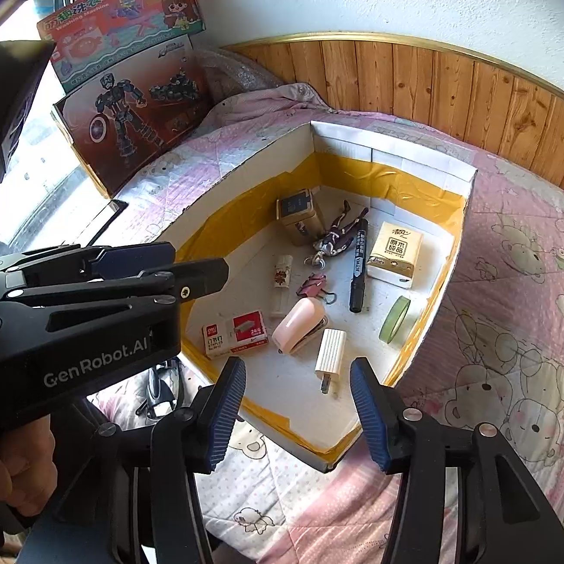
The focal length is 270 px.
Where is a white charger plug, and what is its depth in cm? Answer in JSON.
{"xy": [331, 352], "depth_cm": 23.8}
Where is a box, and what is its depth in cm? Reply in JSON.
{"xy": [388, 178], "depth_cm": 30.4}
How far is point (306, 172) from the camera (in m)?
0.353
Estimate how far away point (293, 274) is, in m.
0.324
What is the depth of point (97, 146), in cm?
44.8
